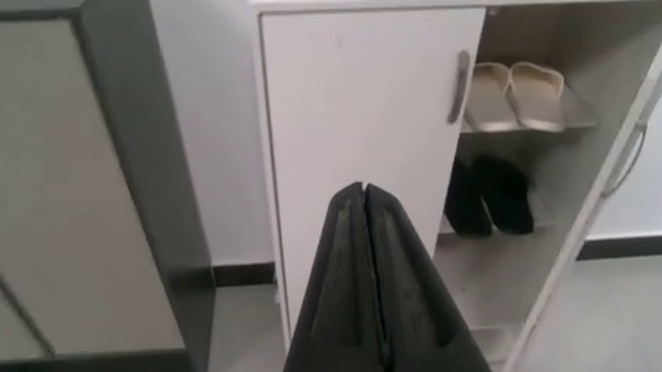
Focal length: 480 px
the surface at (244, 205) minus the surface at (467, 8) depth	52.2 centimeters
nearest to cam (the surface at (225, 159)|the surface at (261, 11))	The surface at (261, 11)
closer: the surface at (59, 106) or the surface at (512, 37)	The surface at (59, 106)
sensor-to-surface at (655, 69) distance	61.5 centimeters
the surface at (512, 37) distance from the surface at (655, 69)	30.3 centimeters
